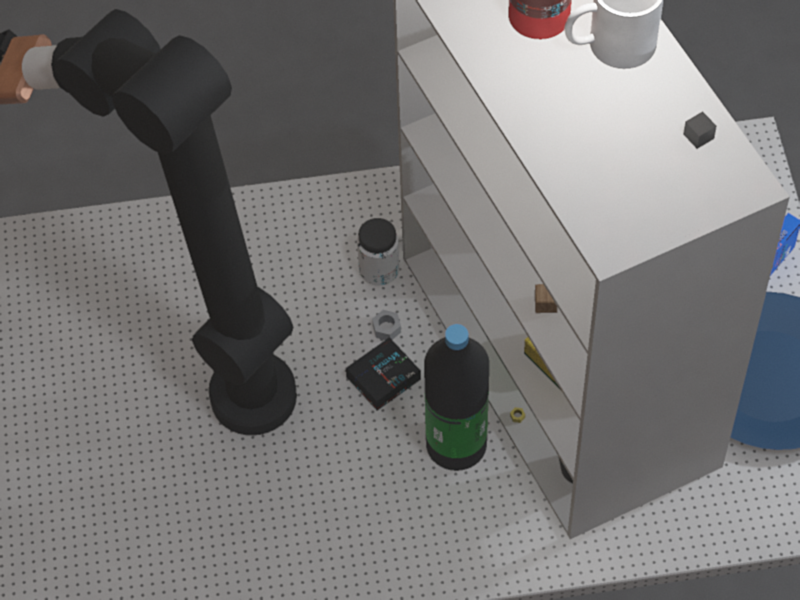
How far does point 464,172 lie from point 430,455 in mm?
427

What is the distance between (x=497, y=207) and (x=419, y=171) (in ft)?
1.319

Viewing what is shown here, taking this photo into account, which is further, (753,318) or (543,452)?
(543,452)

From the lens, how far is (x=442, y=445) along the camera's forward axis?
9.507ft

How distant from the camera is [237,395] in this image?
115.98 inches

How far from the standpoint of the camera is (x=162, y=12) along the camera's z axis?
4439 mm

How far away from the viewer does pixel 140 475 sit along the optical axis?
2.961 meters

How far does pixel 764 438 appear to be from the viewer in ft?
9.684

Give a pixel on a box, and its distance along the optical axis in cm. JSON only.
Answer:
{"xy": [383, 373], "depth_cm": 300.5}

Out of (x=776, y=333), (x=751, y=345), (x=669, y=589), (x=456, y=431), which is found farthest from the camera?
(x=669, y=589)

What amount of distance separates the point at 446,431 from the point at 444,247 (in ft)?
0.882

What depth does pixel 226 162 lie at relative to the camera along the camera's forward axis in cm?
423.2

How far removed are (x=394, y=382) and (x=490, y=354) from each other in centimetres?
15.3

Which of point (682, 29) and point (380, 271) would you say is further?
point (682, 29)

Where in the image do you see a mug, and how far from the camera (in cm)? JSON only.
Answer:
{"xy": [619, 31], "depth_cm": 240.4}

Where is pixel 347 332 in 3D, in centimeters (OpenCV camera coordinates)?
(-7.8, 4.8, 307.7)

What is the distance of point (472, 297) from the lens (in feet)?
9.502

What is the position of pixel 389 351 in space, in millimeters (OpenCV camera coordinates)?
(-15, 75, 3024)

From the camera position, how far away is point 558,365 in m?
2.643
